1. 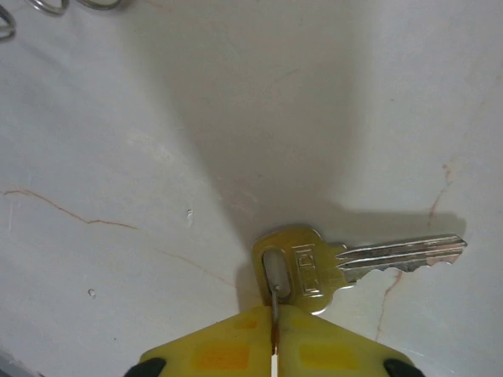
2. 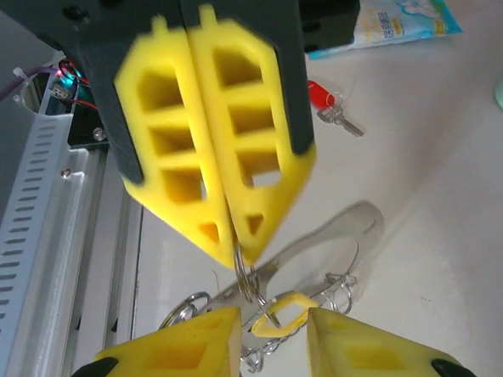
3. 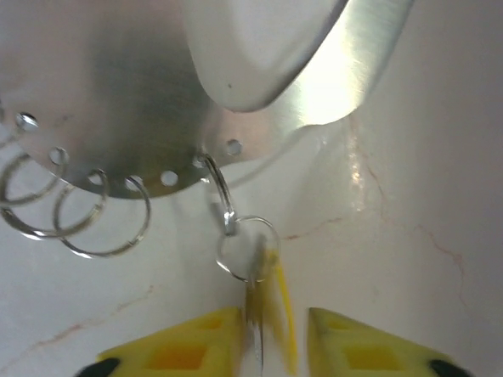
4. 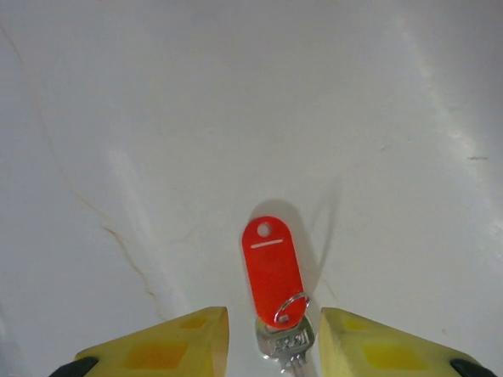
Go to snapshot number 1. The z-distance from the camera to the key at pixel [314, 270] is 90 millimetres.
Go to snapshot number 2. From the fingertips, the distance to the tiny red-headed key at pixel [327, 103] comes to 299 millimetres.
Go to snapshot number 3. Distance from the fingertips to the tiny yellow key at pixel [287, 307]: 27 millimetres.
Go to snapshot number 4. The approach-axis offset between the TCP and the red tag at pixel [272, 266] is 49 millimetres.
